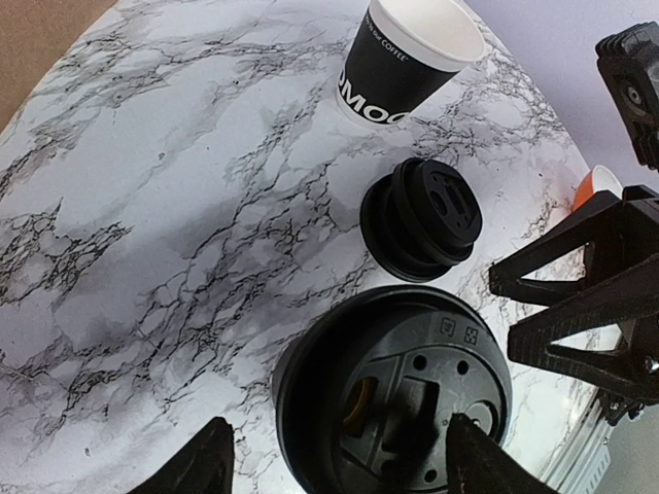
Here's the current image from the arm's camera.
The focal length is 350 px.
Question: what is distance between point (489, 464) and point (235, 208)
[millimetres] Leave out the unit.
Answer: 206

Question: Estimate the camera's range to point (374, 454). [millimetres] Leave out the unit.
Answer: 88

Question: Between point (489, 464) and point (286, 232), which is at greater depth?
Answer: point (286, 232)

